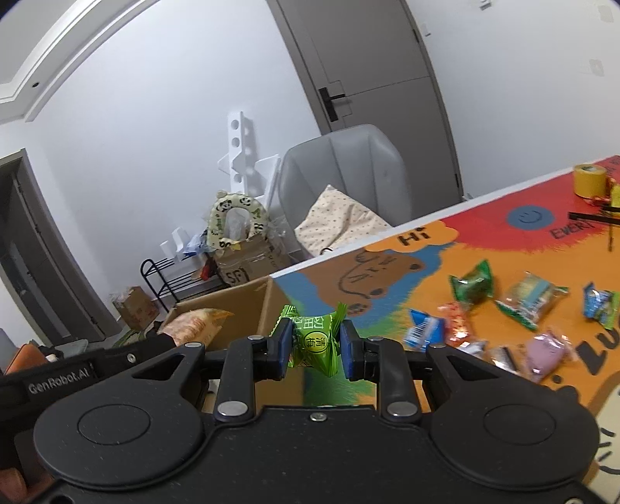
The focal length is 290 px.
The camera sees the spot at (x=426, y=323) at a depth of 0.281 meters.
Measured from the camera, the spot at (x=402, y=285) is 0.398 meters away.
The spot at (x=363, y=84) and the spot at (x=220, y=43) sit about 0.999 meters from each other.
In terms of distance to the camera, between the spot at (x=220, y=43) and the spot at (x=362, y=315) the larger belongs to the spot at (x=220, y=43).
